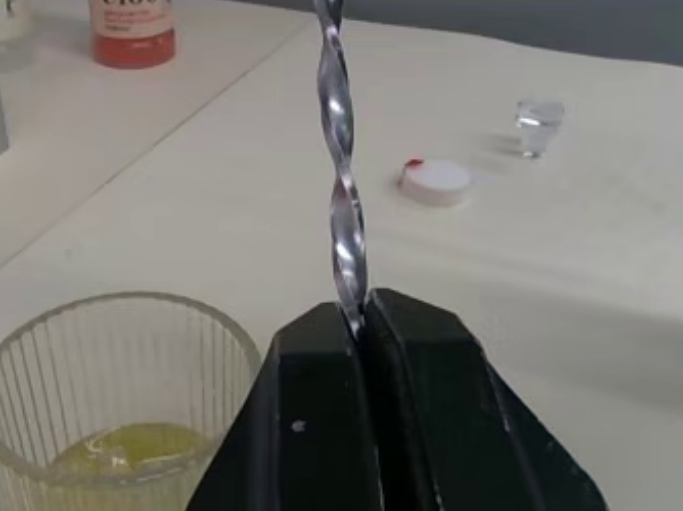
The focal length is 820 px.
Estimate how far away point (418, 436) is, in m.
0.067
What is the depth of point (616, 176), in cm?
48.5
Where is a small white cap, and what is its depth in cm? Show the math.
Pixel: (436, 182)
Edge pixels: (399, 182), (471, 182)
Apparent size = 471 - 399 = 72 px
Physical size ≈ 3.9 cm
Distance from the camera = focal length · physical size / apparent size = 820 · 3.9 / 72 = 44.4 cm
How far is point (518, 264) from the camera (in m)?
0.403
